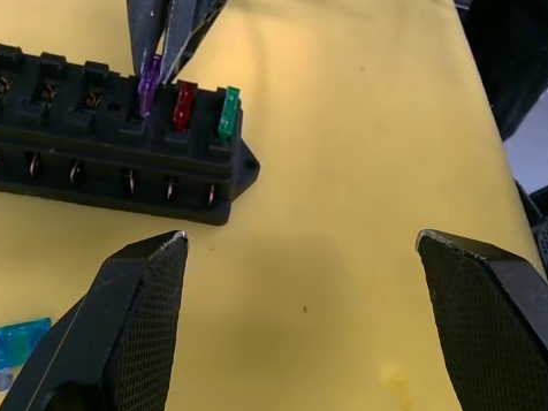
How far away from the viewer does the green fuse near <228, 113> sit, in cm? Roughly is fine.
approx. 16 cm

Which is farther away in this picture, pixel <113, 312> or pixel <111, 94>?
pixel <111, 94>

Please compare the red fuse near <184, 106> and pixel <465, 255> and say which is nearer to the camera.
pixel <465, 255>

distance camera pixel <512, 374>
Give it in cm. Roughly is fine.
approx. 7 cm

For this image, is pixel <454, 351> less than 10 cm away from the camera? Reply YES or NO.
YES

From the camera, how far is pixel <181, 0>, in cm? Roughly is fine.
approx. 14 cm

